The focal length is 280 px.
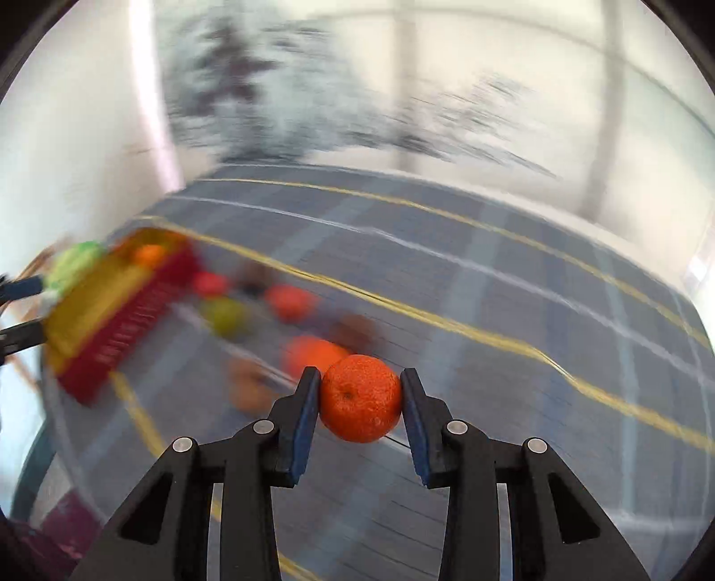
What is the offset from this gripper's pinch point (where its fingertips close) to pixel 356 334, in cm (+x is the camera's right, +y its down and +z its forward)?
(-0.3, -1.3, 7.3)

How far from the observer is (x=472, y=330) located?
0.742 feet

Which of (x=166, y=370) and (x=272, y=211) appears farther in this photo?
(x=272, y=211)

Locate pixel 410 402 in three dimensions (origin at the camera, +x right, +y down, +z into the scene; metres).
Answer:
(0.019, 0.036, 0.095)

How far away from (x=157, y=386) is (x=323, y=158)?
0.73 meters

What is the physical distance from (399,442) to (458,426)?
0.324 ft

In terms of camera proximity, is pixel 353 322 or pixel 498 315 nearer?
pixel 353 322

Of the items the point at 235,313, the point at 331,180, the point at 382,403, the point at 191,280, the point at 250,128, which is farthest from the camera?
the point at 250,128

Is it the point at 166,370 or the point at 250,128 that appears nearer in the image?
the point at 166,370

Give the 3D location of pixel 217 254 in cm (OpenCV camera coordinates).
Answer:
(-18.7, -6.4, 32.8)

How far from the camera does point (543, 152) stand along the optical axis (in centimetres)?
46.3

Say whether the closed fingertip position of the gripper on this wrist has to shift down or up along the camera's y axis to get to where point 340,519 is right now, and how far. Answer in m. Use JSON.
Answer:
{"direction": "down", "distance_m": 0.091}

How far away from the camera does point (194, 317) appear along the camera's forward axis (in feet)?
0.81

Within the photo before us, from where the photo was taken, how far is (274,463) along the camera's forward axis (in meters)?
0.07

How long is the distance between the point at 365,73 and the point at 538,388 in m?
0.73

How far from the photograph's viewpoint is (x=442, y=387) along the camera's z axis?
0.19 meters

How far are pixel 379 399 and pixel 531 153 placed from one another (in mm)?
674

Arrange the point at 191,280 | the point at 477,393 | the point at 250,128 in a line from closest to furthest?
the point at 477,393
the point at 191,280
the point at 250,128

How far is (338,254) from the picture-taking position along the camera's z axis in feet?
1.02

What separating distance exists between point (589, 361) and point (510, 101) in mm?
575

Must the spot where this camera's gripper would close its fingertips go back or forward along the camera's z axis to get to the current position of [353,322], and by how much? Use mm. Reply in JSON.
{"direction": "forward", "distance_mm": 78}

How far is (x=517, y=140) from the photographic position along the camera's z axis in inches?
18.91

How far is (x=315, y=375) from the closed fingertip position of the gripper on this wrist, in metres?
0.03

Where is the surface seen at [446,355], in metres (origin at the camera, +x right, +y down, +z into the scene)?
(0.070, 0.042, 0.209)

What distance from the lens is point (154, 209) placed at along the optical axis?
20.04 inches

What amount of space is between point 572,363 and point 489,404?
0.10 m

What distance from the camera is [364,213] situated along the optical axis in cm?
38.7
